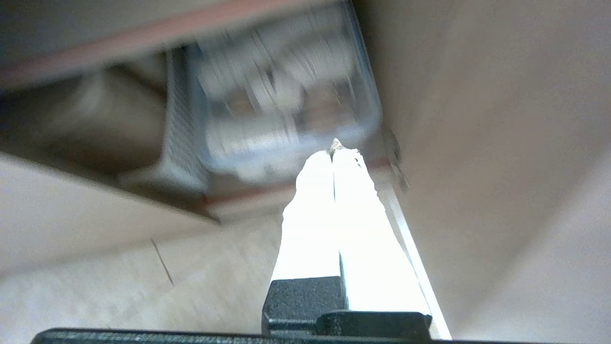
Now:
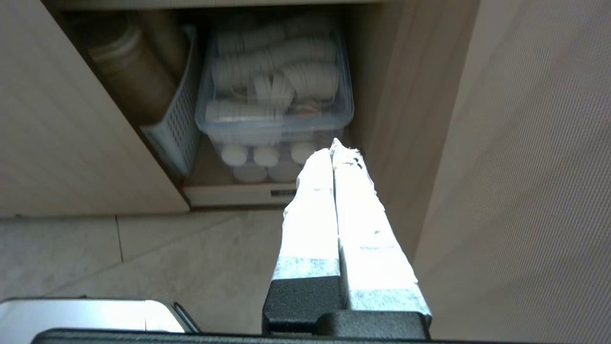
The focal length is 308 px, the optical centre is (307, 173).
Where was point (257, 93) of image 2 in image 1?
[258, 100]
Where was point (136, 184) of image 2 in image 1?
[159, 223]
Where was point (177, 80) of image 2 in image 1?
[162, 97]
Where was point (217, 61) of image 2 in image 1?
[202, 65]
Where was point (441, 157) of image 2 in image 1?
[528, 254]
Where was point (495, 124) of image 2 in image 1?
out of view
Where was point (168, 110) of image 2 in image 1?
[165, 144]
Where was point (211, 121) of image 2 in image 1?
[215, 152]
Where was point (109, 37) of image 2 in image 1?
[69, 90]
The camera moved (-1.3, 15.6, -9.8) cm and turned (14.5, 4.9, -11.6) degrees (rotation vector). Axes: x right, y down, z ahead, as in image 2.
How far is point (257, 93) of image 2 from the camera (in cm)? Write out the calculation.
Same point in image 1: (258, 100)
Lens distortion: small
Corrected for the turn = (258, 100) rotated by (-14.5, -4.9, 11.6) degrees = (240, 167)
Shift in y = 167 − 93 = 74 px
Pixels from centre = 167 − 173 = -6 px
Depth = (focal length × move down − pixels from centre × move ahead) / shift = (308 × 15.6 − (-6) × (-9.8)) / 74 = (4804.8 − 58.8) / 74 = 4746 / 74 = 64.1 cm
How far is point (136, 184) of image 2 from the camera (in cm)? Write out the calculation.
Same point in image 1: (159, 223)
Lens distortion: small
Corrected for the turn = (159, 223) rotated by (-14.5, -4.9, 11.6) degrees = (97, 274)
Shift in y = 274 − 184 = 90 px
Pixels from centre = 274 − 173 = 101 px
Depth = (focal length × move down − pixels from centre × move ahead) / shift = (308 × 15.6 − 101 × (-9.8)) / 90 = (4804.8 − (-989.8)) / 90 = 5794.6 / 90 = 64.4 cm
